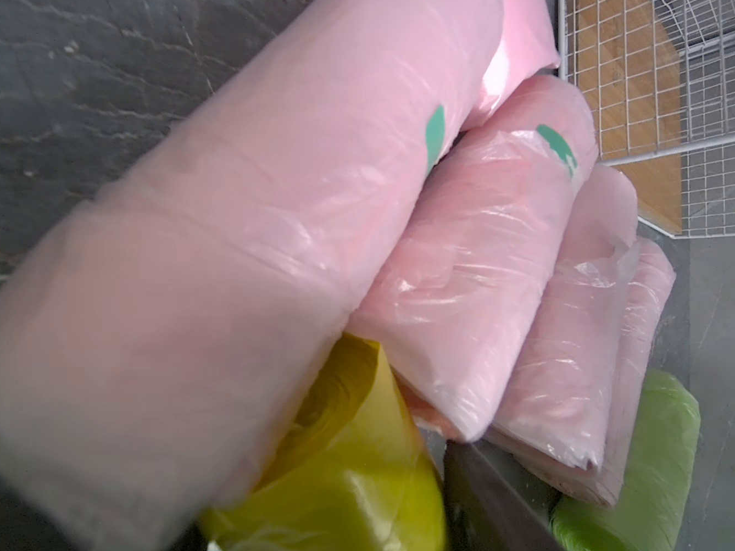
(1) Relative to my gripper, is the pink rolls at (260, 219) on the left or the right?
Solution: Left
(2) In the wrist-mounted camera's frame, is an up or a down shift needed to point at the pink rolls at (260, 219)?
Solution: Up
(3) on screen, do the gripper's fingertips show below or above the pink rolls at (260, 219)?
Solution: Below
